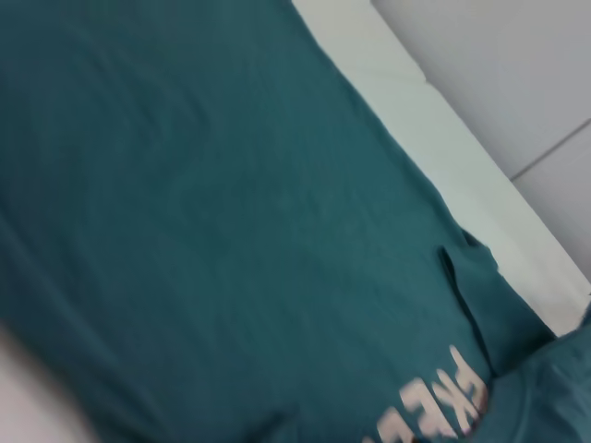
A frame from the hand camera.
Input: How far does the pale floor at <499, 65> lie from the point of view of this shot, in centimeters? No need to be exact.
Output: Roughly 88 centimeters.
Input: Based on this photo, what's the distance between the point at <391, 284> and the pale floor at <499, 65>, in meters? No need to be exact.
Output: Roughly 0.59 meters.
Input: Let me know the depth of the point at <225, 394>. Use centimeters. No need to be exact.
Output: Roughly 28 centimeters.
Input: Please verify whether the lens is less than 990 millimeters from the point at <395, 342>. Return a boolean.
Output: True
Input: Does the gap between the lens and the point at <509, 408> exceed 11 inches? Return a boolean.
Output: True
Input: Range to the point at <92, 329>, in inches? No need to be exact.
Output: Roughly 10 inches.
